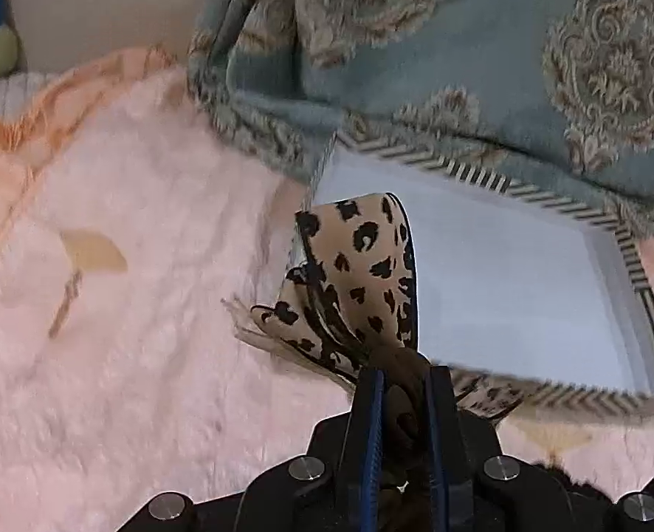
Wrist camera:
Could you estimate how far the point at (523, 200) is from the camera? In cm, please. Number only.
42.4
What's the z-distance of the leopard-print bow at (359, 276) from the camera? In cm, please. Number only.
14.8
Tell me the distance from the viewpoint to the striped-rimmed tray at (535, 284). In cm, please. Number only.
37.5
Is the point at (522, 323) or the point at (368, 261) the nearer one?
point at (368, 261)
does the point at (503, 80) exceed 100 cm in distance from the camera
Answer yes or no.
no
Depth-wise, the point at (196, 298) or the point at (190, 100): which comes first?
point at (196, 298)
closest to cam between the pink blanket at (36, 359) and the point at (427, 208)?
pink blanket at (36, 359)
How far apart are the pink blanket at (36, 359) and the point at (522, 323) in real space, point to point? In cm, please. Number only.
36.7
